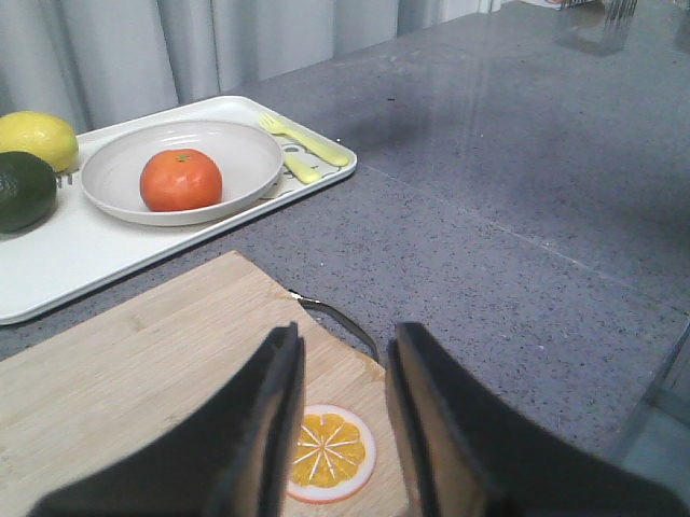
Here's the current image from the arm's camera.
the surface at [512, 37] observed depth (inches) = 39
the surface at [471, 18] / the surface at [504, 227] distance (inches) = 30
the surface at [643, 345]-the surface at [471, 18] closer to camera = surface at [643, 345]
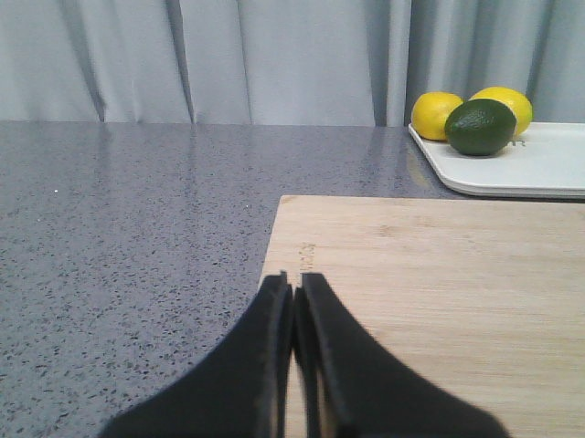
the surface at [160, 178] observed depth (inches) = 18
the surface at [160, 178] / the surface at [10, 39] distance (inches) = 15
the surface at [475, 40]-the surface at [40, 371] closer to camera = surface at [40, 371]
